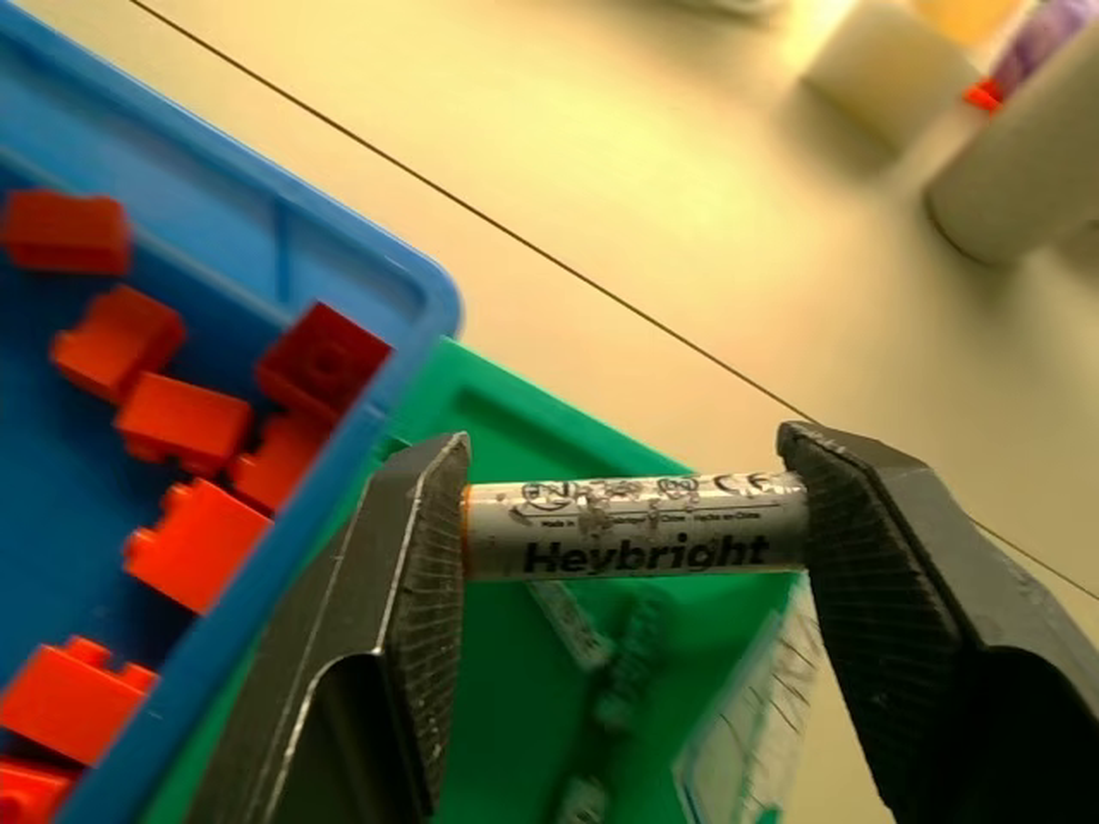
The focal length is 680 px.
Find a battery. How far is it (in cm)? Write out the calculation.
Position in the image: (634, 527)
Endpoints: (466, 533), (806, 520)
Span in pixels = √((806 − 466)² + (533 − 520)²) = 340 px
Physical span ≈ 4.7 cm
Depth = focal length × physical span / span in pixels = 680 × 4.7 / 340 = 9.4 cm
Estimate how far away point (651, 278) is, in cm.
29.8
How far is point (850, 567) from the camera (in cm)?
7.8
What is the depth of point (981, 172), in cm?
34.1
